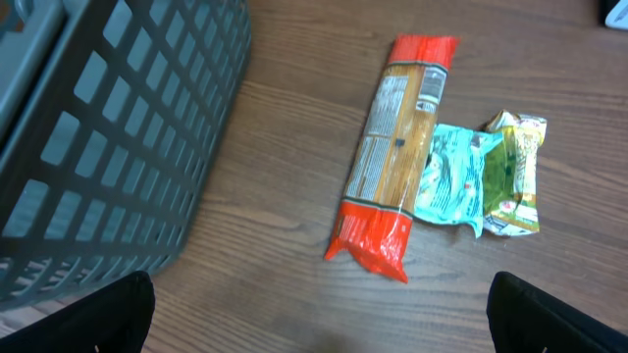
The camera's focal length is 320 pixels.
(1) Which sideways error, left or right from the camera's view, does the gripper have when the long orange-red package is the reference?
Solution: left
(2) Which side edge of the frame is the teal packet seen at column 449, row 195 farthest from: right or left?
Solution: left
(3) Should someone push the long orange-red package rightward, as the camera sees it, to bring it within the gripper's reach?
Solution: no
(4) Turned upside down by a half turn, would the image show the teal packet seen at column 449, row 195 in its right half?
Solution: no
